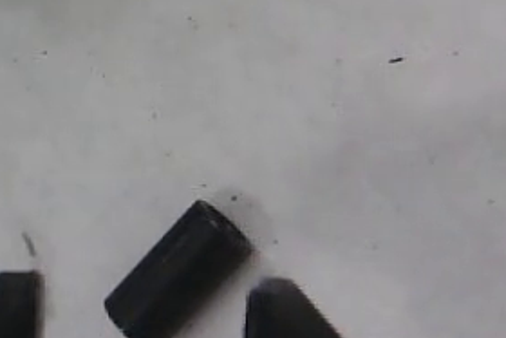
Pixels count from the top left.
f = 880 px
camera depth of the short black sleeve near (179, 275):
20 cm
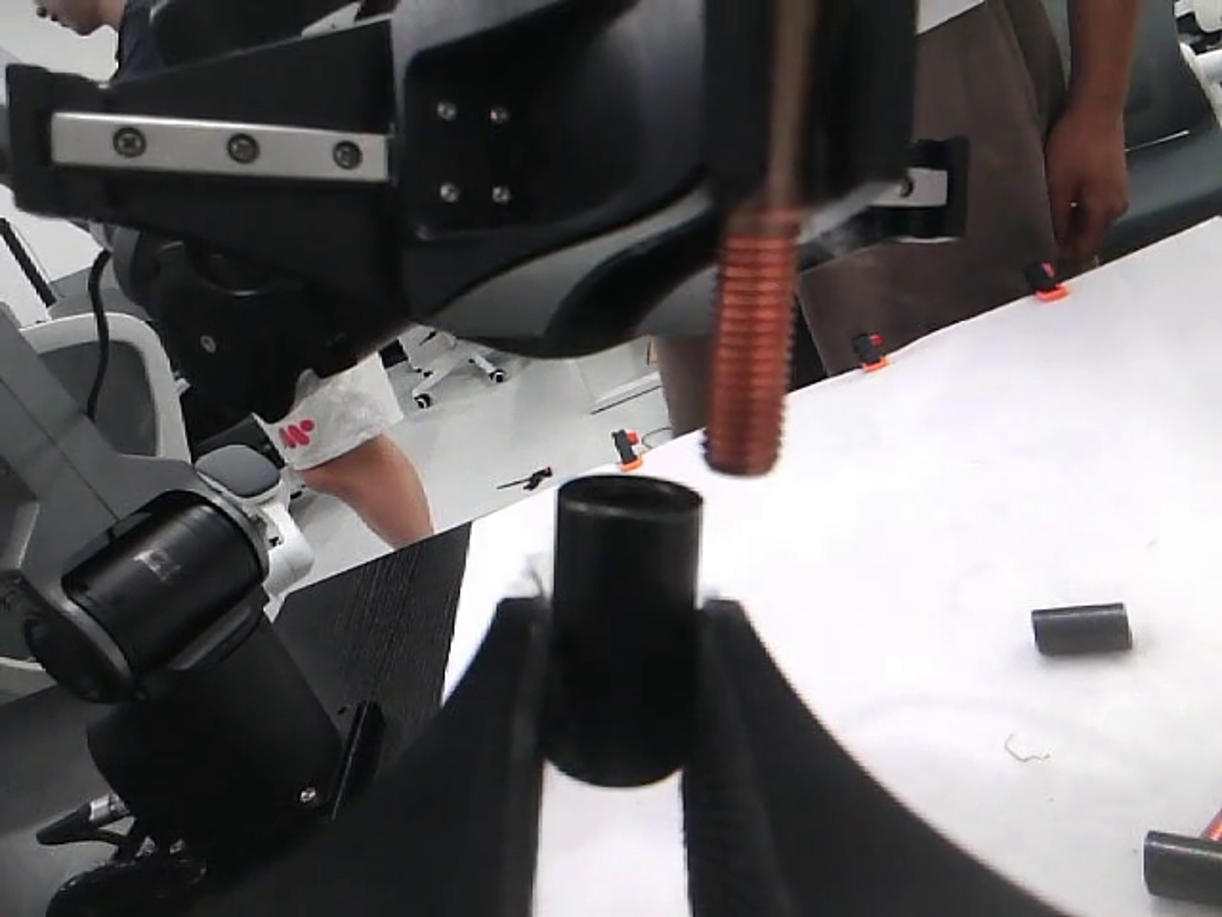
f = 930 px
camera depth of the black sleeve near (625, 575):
10 cm
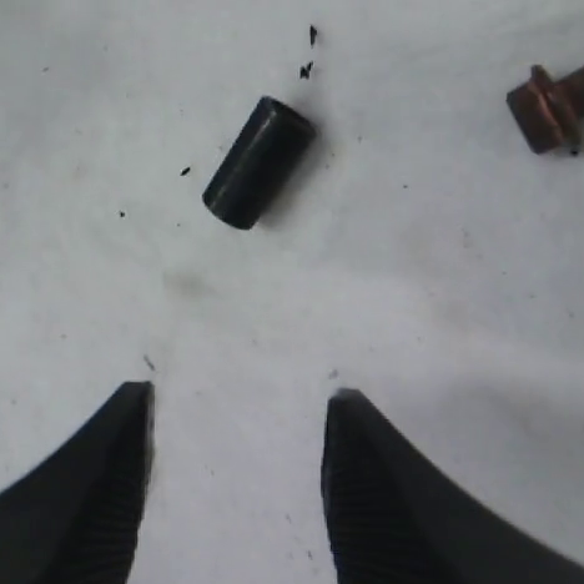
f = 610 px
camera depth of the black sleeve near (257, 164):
18 cm
